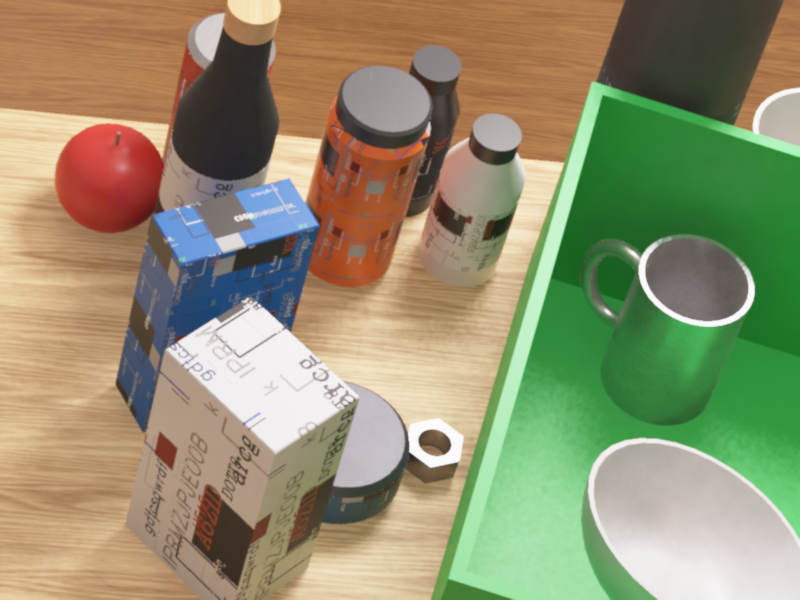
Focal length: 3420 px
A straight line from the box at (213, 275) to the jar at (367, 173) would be 0.15 m long.
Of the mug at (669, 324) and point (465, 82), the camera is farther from point (465, 82).
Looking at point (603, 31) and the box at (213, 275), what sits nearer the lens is the box at (213, 275).
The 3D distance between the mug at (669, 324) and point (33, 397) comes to 0.38 m.
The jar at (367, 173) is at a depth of 2.02 m.
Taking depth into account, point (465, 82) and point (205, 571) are 1.38 m apart.
